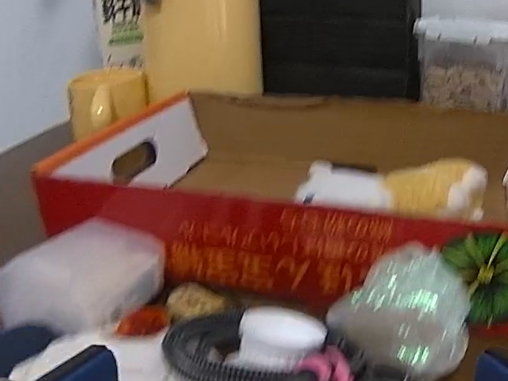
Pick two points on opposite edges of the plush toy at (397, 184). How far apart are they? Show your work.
Actual span ≈ 12.2 cm
Opposite edges: (308, 177), (484, 191)
Apparent span = √((484 − 308)² + (191 − 177)²) = 177 px
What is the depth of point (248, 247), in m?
0.307
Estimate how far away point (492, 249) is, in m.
0.262
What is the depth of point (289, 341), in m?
0.256
